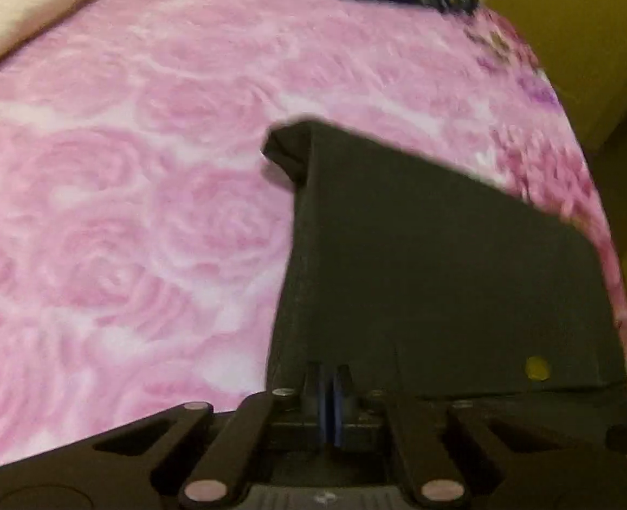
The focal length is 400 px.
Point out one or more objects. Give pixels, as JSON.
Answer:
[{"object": "pink rose-patterned bedspread", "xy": [89, 229]}, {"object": "folded black garment", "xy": [441, 267]}]

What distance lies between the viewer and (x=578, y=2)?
1115 millimetres

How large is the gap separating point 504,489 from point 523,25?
1803 millimetres

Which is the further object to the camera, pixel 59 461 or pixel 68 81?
pixel 68 81

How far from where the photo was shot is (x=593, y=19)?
1.13 m

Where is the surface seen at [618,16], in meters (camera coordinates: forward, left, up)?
(1.057, -1.205, 0.991)

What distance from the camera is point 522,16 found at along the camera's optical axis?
1281 mm

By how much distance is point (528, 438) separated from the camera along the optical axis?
7.3 cm

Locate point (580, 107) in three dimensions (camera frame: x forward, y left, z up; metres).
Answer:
(1.486, -1.224, 0.704)

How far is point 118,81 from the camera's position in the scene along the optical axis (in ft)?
1.12

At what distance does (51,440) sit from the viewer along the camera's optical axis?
16.8cm

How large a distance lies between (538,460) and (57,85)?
455 mm

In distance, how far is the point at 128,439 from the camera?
0.08 metres

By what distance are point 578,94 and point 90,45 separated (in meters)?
1.86

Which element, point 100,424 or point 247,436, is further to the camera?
point 100,424

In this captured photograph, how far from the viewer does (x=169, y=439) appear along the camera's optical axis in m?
0.07
